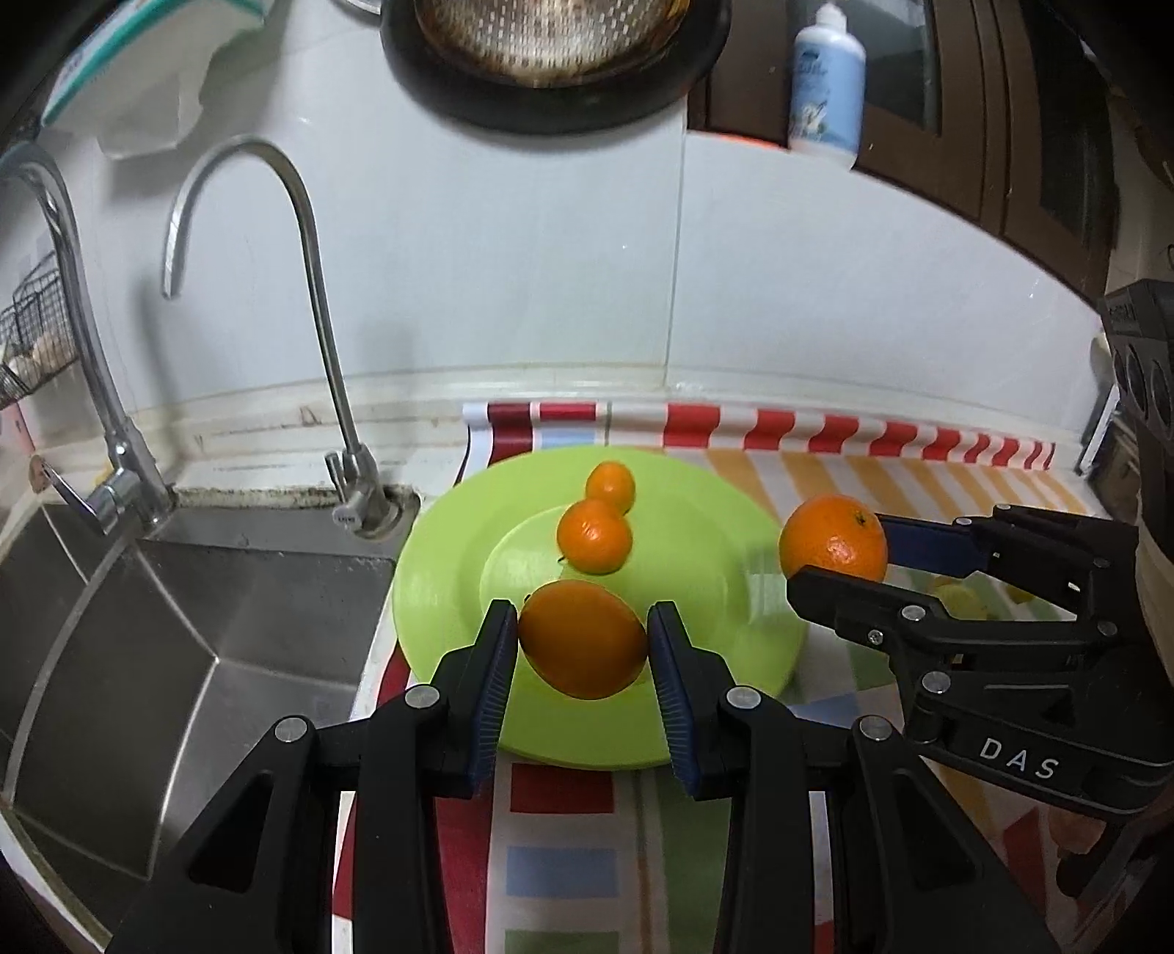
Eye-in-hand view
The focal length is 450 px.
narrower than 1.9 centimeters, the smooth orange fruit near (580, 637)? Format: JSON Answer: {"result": false}
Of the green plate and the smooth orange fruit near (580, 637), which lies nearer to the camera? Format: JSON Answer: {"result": "smooth orange fruit"}
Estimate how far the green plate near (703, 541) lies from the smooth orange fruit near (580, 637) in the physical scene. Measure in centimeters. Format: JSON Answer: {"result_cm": 17.1}
